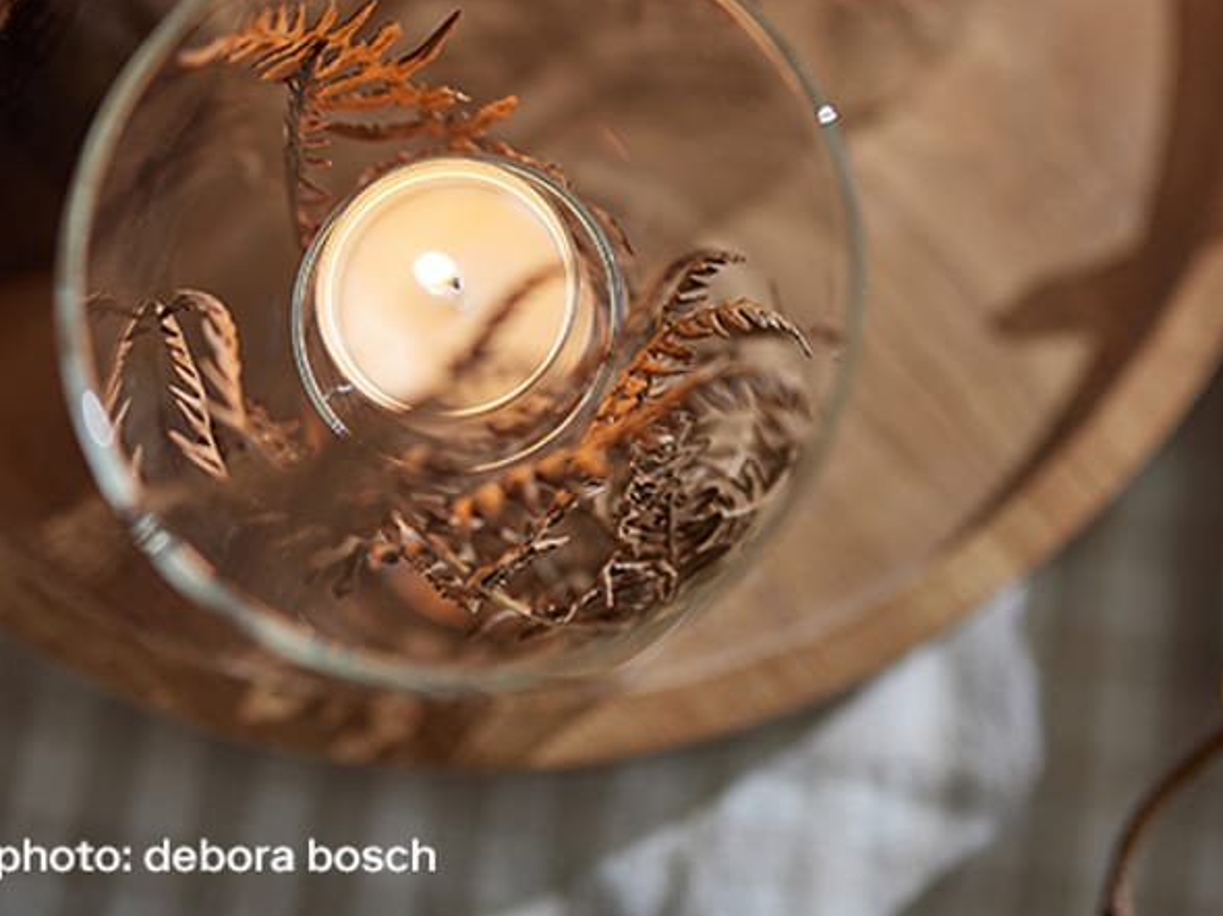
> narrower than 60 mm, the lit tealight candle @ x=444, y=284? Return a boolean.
True
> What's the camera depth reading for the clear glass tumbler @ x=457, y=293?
407 mm
